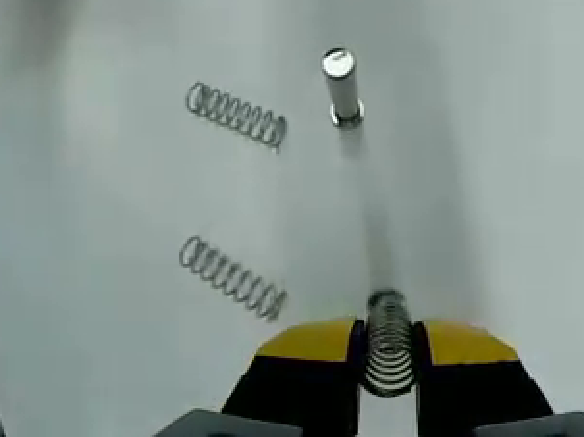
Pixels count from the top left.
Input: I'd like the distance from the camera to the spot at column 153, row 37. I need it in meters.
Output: 0.212 m
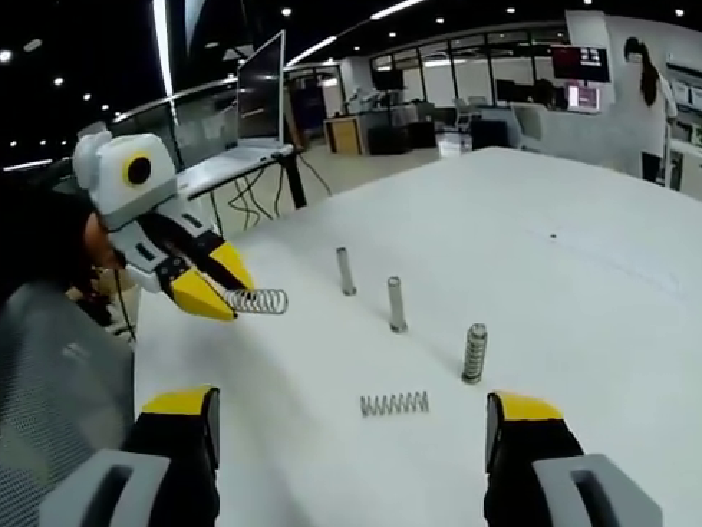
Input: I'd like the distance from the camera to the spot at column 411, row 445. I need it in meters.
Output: 0.184 m
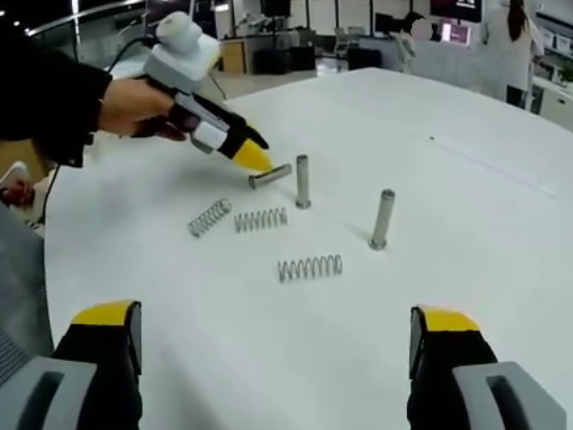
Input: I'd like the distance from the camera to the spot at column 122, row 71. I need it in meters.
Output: 0.456 m
